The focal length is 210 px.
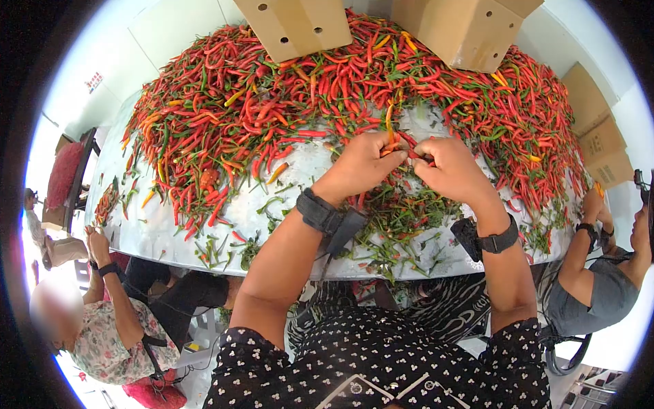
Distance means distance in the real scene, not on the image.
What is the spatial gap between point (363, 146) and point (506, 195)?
0.35 m

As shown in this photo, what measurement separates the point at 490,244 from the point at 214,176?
463 mm

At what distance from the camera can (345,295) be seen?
487 millimetres

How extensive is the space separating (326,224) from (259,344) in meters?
0.18

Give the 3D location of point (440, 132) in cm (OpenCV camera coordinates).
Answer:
(23.2, -15.4, 37.4)

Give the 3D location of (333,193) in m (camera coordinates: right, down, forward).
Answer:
(0.008, -0.013, 0.263)

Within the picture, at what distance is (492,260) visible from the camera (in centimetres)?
21.2

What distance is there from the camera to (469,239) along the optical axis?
249mm

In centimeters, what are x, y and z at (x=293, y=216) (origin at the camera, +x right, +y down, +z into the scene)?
(-4.3, 1.5, 26.6)

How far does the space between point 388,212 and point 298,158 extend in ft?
0.59

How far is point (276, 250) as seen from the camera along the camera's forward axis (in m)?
0.26

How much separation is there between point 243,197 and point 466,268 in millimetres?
416

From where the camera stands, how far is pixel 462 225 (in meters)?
0.26

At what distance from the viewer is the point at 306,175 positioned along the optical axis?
1.179 ft

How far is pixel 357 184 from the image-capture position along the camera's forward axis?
0.849 ft

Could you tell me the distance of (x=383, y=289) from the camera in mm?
948

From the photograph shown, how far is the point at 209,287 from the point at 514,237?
0.88 m

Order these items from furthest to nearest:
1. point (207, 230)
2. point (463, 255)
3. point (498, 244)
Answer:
point (207, 230), point (463, 255), point (498, 244)

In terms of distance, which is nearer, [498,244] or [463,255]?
[498,244]

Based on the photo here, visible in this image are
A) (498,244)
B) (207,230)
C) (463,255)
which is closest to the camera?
(498,244)

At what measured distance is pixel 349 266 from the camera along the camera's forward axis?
1.023 feet

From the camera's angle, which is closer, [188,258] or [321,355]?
[321,355]
